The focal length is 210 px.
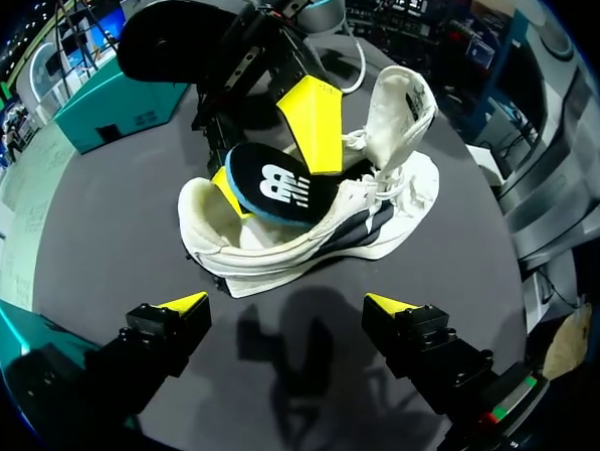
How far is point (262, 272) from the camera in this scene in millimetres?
159

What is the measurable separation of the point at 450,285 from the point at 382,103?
0.224 meters

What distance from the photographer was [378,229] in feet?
0.615

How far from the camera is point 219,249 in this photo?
12.7 centimetres

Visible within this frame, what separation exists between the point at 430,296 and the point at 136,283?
353mm

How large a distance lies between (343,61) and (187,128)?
45.2cm

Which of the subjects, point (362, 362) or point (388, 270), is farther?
point (388, 270)

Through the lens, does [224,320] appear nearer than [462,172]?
Yes

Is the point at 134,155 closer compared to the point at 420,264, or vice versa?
the point at 420,264

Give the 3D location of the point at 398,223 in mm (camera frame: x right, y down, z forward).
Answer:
(97, -1, 195)

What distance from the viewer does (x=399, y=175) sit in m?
0.158

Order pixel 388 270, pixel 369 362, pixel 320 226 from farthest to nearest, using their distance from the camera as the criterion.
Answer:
pixel 388 270 → pixel 369 362 → pixel 320 226

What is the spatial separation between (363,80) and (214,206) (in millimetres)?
480

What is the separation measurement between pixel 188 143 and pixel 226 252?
256mm

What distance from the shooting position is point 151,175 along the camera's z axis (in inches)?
10.38

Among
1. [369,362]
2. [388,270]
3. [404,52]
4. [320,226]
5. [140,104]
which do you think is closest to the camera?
[320,226]

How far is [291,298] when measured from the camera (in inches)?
8.06

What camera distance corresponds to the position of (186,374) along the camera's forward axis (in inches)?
6.27

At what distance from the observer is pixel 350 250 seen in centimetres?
20.6

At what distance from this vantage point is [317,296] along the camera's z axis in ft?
0.677

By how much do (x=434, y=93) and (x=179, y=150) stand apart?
2903mm

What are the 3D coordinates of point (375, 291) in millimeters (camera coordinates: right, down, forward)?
(80, 70, 210)

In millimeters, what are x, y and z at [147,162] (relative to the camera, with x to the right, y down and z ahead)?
(-252, -103, 274)
